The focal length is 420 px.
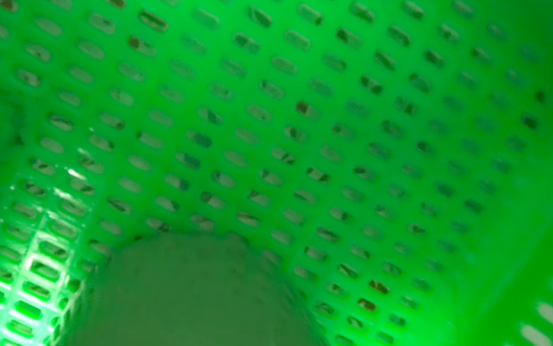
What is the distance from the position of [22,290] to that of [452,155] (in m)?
0.133

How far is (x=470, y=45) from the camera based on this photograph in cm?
13.1

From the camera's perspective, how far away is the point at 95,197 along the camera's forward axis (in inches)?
4.44

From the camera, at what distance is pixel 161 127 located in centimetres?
11.4

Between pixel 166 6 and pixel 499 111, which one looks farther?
pixel 499 111

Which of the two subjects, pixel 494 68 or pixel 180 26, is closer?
pixel 180 26

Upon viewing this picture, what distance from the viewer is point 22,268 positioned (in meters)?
0.112

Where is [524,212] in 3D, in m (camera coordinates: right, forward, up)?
(0.073, 0.146, -0.012)

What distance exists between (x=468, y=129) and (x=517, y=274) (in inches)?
1.77

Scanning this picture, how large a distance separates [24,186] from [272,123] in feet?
0.236

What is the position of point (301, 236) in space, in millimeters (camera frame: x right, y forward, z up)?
(6, 131, -18)

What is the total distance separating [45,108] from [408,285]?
12.0cm

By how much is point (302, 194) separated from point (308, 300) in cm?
3.3

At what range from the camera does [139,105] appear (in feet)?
0.363

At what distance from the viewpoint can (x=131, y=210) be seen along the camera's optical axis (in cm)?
11.6

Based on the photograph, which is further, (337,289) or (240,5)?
(337,289)

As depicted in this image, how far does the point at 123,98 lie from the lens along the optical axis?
10.9 centimetres

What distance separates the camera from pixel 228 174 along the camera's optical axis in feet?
0.399

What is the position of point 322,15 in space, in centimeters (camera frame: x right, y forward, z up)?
(1.1, 11.8, 3.9)

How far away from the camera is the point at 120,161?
113 millimetres

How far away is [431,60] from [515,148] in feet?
0.121
